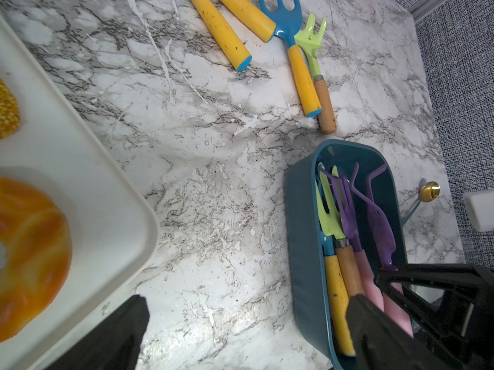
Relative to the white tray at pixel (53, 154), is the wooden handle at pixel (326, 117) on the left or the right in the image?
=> right
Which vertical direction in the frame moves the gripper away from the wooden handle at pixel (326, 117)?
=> down
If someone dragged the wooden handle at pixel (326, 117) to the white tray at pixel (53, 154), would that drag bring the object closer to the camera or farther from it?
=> closer
